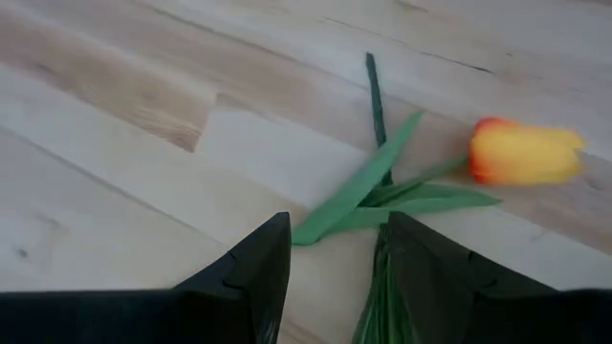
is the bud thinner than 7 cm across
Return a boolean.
True
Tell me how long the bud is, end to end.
4.9 cm, roughly.
